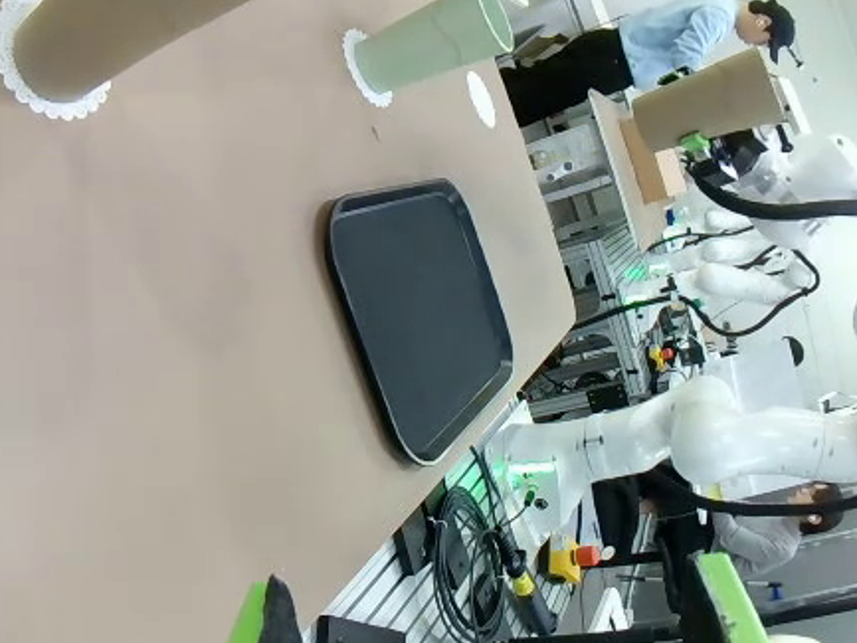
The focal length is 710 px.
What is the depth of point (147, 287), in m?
0.42
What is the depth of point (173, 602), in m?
0.38
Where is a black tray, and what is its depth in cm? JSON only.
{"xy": [402, 246], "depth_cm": 73.4}
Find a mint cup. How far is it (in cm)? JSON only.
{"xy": [456, 32], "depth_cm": 67.1}
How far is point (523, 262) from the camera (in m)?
1.09
